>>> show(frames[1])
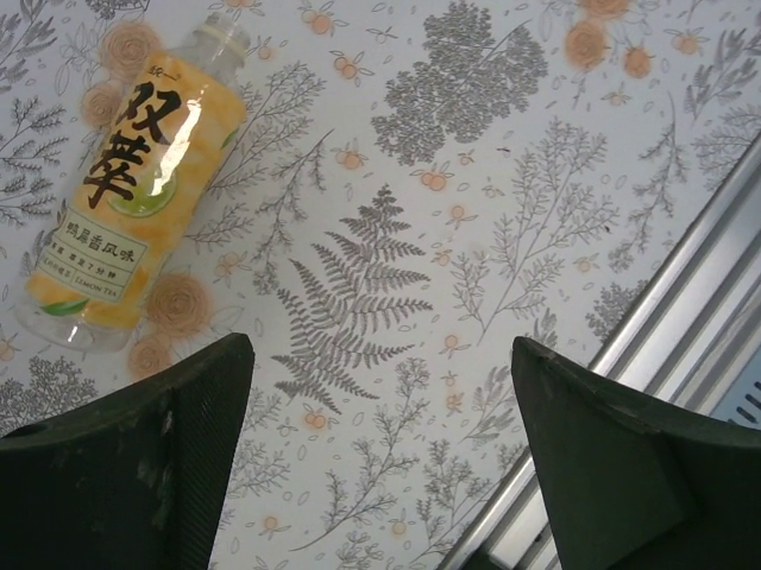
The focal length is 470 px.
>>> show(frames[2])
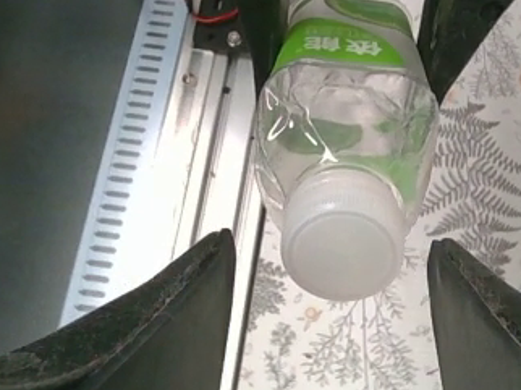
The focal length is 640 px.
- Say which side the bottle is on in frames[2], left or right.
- Right
